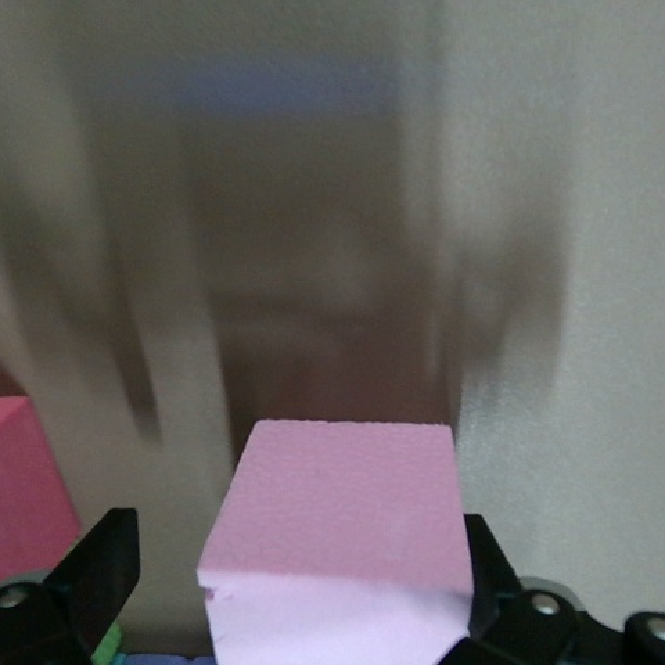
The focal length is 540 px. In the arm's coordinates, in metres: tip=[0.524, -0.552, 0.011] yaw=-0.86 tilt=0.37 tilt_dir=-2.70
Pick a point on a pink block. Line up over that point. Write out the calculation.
Pink block: at (334, 561)
Going straight down, the gripper lands at: (306, 497)
Gap right in the image ≈ 0.015 m
Gap up in the image ≈ 0.032 m (as if seen from straight overhead; perspective puts the point's pixel below the landing spot)
Image right, in the arm's axes = (cos(yaw), sin(yaw)) = (cos(-0.86), sin(-0.86)) = (0.652, -0.758)
Image up, in the arm's axes = (-sin(yaw), cos(yaw)) = (0.758, 0.652)
Move = gap right × image right + gap up × image up = 0.015 × (0.652, -0.758) + 0.032 × (0.758, 0.652) = (0.034, 0.009) m
Goal = tip + move = (0.524, -0.552) + (0.034, 0.009) = (0.558, -0.543) m
Length of the move = √(0.034² + 0.009²) = 0.035 m
Lined up before the move (within 0.02 m)? 0.035 ≥ 0.02, so no
